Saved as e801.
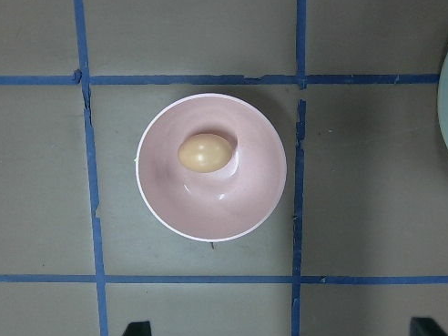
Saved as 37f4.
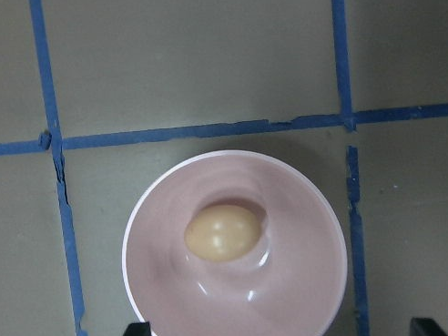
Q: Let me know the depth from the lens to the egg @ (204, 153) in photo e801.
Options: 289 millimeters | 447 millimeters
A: 447 millimeters
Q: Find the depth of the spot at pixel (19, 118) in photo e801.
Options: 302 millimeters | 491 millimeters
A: 491 millimeters
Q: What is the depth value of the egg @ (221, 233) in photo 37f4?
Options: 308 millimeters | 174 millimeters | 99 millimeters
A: 308 millimeters
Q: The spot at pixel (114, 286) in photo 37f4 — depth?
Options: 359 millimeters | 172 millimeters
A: 359 millimeters
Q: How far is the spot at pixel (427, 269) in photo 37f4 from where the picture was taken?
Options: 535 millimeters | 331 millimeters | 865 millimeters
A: 331 millimeters
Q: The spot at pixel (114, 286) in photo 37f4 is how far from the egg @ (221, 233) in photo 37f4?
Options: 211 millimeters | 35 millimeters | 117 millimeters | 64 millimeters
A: 117 millimeters
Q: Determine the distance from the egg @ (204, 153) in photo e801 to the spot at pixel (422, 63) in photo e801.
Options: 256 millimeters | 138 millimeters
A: 256 millimeters
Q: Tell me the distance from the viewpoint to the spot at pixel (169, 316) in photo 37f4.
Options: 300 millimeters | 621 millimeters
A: 300 millimeters
